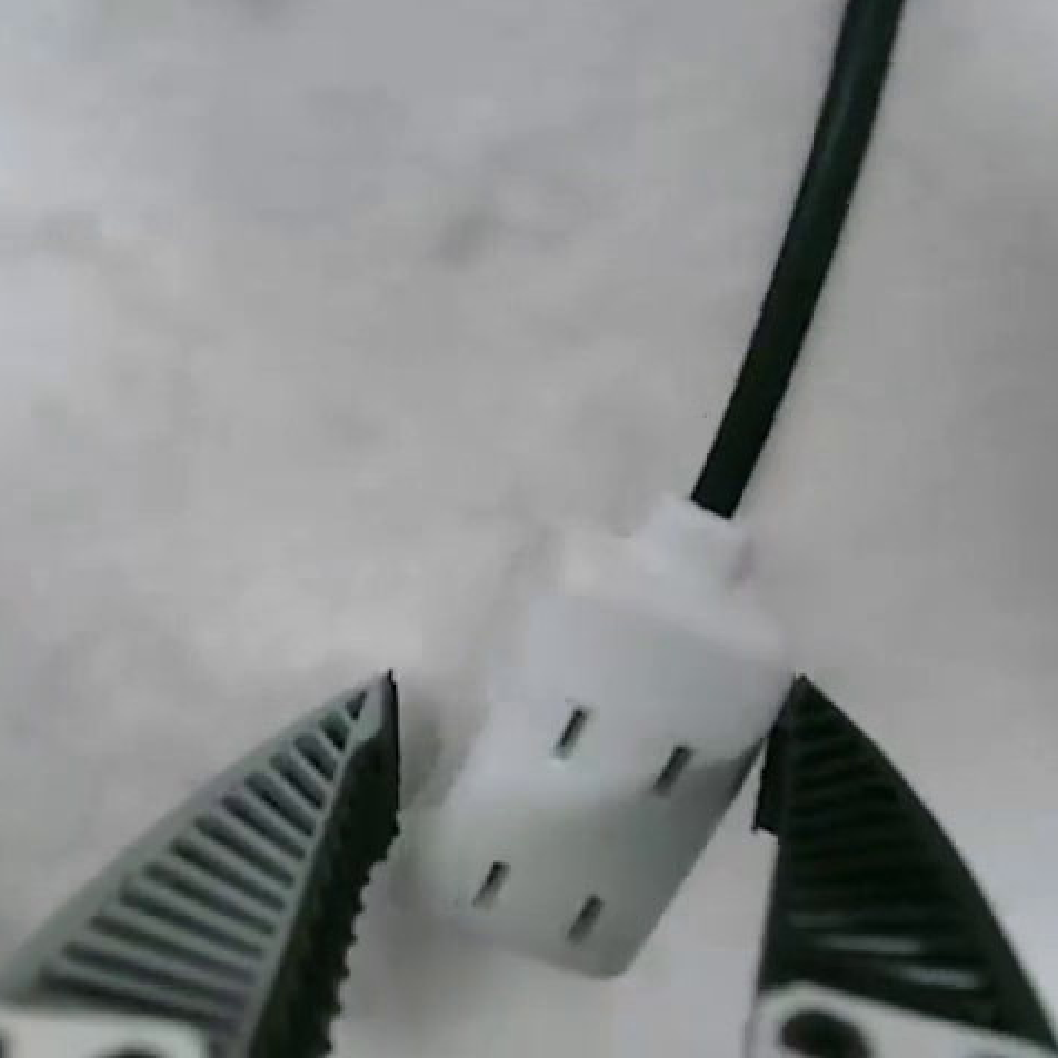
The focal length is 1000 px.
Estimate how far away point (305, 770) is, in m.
0.10
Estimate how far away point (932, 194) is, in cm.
10.6
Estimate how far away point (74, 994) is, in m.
0.08
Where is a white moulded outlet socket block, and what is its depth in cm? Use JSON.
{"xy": [639, 681], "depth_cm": 10.9}
